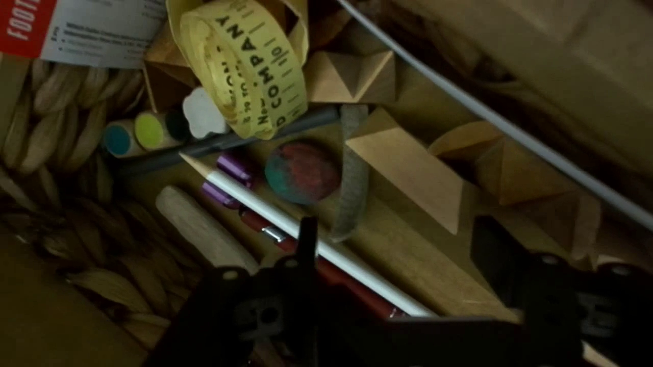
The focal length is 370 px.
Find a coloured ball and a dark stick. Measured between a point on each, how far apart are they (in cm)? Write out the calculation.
Coloured ball: at (302, 172), depth ≈ 17.8 cm
Dark stick: at (316, 118), depth ≈ 17.4 cm
Difference in the image plane ≈ 2.6 cm
Depth difference = 17.8 − 17.4 = 0.4 cm
Straight-line distance = √(difference in the image plane² + depth difference²) = √(2.6² + 0.4²) = 2.6 cm
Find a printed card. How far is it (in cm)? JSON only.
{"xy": [102, 36], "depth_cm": 14.0}
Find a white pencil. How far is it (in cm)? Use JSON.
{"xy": [378, 278], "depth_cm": 18.9}
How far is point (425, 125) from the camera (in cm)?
17.2
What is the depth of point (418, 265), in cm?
19.2
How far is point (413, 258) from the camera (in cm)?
19.2
